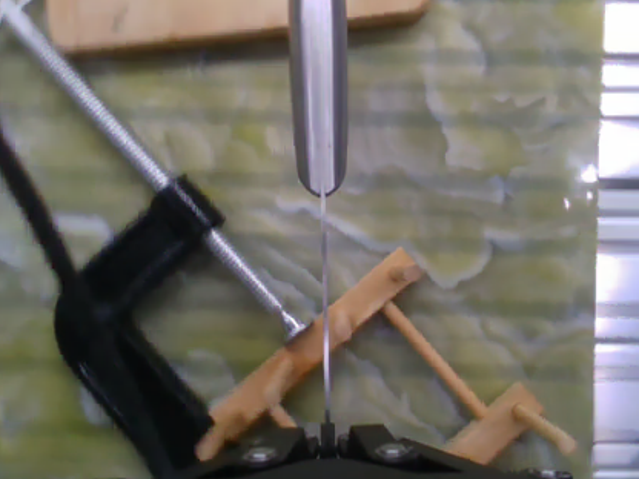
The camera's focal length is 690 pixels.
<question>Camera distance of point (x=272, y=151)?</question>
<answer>Looks like 44.7 cm.</answer>
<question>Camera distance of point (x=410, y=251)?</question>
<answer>Looks like 44.0 cm.</answer>
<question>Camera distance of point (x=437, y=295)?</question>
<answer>Looks like 43.8 cm.</answer>
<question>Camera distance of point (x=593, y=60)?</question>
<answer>Looks like 43.4 cm.</answer>
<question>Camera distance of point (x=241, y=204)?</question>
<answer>Looks like 44.8 cm.</answer>
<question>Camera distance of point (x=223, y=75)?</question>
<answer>Looks like 45.1 cm.</answer>
